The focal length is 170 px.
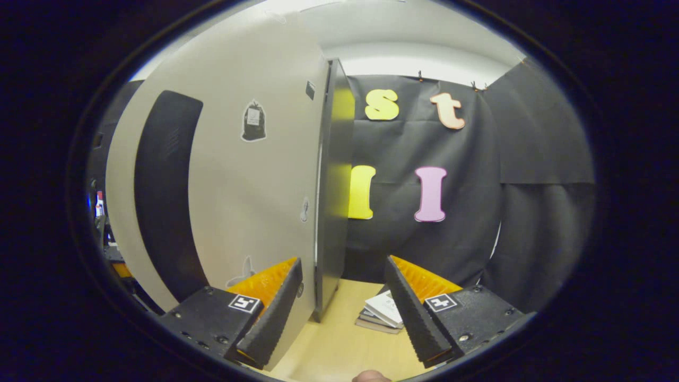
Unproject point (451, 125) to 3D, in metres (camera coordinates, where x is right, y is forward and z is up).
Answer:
(0.569, 0.667, 0.406)

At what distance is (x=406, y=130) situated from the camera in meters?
0.75

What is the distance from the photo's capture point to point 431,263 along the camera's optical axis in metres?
0.70

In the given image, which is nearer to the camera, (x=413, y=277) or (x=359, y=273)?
(x=413, y=277)

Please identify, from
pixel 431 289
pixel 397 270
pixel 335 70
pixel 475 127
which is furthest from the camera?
pixel 475 127

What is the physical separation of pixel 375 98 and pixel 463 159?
58.2cm

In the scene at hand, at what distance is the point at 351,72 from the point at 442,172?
2.861 ft

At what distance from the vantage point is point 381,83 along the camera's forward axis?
757mm

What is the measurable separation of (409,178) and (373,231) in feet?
1.07

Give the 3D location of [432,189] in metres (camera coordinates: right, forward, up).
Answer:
(0.425, 0.707, 0.032)

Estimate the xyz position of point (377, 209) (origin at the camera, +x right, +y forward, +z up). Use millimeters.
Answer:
(172, 770, -76)

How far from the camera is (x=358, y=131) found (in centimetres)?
79.2

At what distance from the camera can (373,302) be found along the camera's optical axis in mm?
394

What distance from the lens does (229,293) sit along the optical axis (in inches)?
2.57

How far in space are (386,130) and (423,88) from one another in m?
0.42

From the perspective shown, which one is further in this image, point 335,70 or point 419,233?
point 419,233

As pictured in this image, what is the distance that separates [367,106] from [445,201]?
672 mm

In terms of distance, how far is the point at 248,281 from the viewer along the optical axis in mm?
93

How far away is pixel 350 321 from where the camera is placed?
39.6 centimetres

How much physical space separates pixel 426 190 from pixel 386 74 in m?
0.81

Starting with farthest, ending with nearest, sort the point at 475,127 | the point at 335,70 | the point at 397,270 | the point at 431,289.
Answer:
the point at 475,127 → the point at 335,70 → the point at 397,270 → the point at 431,289

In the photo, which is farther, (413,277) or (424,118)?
(424,118)

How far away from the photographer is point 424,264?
708 millimetres
